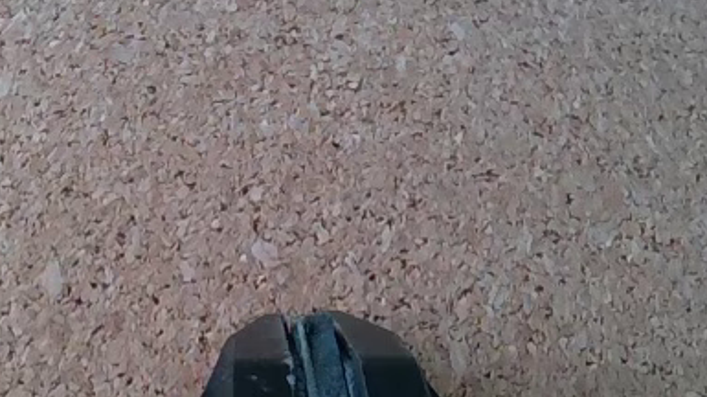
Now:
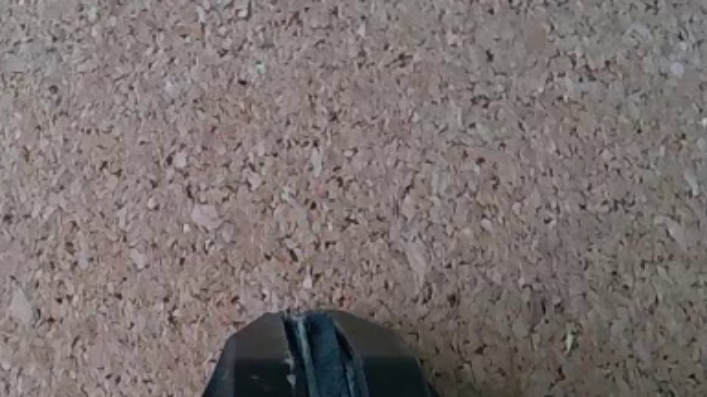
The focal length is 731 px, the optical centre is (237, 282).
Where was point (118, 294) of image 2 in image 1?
[155, 298]
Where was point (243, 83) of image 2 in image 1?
[336, 146]
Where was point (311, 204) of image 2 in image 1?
[370, 276]
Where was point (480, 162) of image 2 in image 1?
[538, 290]
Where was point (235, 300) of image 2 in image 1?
hidden
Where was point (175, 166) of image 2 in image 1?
[249, 197]
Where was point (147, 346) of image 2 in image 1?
[170, 358]
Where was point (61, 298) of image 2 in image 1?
[96, 284]
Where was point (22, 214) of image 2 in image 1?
[83, 191]
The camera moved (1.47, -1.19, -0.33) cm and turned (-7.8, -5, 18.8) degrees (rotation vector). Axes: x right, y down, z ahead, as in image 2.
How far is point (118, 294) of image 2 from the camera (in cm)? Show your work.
Same point in image 1: (155, 298)
Lens distortion: small
With the camera's turn undone = (155, 298) rotated by (7.8, 5, -18.8) degrees = (211, 215)
Parallax in x = 211 − 118 = 93 px
Pixels from centre = 211 − 237 = -26 px
Depth = (focal length × move right − pixels from centre × move ahead) ÷ parallax = (731 × 1.47 − (-26) × (-0.33)) ÷ 93 = (1074.57 − 8.58) ÷ 93 = 1065.99 ÷ 93 = 11.5 cm
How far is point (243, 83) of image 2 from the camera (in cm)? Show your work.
Same point in image 1: (336, 146)
Lens distortion: small
With the camera's turn undone = (336, 146) rotated by (7.8, 5, -18.8) degrees = (337, 2)
Parallax in x = 337 − 243 = 94 px
Pixels from centre = 337 − 237 = 100 px
Depth = (focal length × move right − pixels from centre × move ahead) ÷ parallax = (731 × 1.47 − 100 × (-0.33)) ÷ 94 = (1074.57 − (-33)) ÷ 94 = 1107.57 ÷ 94 = 11.8 cm
